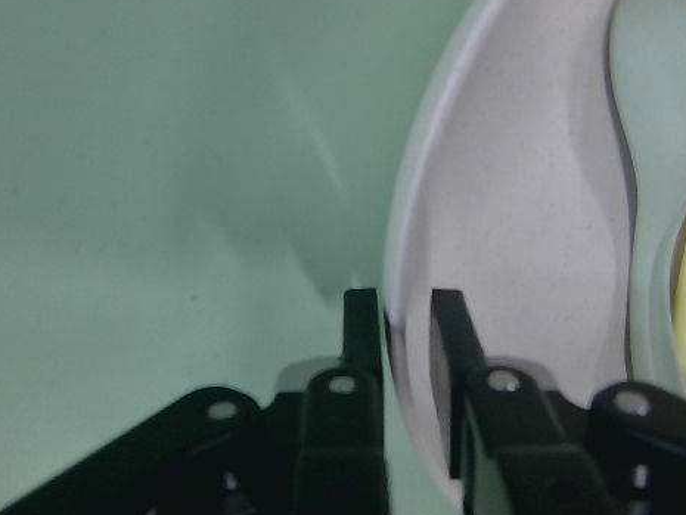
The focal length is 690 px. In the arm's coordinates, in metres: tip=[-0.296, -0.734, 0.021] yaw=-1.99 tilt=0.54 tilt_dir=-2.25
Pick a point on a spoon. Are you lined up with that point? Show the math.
Spoon: at (666, 73)
Where the gripper would land: (408, 333)
Gap right in the picture: about 0.088 m
Gap up in the picture: about 0.049 m
Picture right, in the arm's axes = (cos(yaw), sin(yaw)) = (cos(-1.99), sin(-1.99)) = (-0.407, -0.913)
Picture up, in the arm's axes = (-sin(yaw), cos(yaw)) = (0.913, -0.407)
Move = gap right * picture right + gap up * picture up = 0.088 * (-0.407, -0.913) + 0.049 * (0.913, -0.407) = (0.009, -0.100) m
Goal = tip + move = (-0.296, -0.734) + (0.009, -0.100) = (-0.287, -0.834) m
Distance to move = sqrt(0.009^2 + (-0.100)^2) = 0.100 m
Lined up (within 0.02 m)? 0.100 >= 0.02, so no
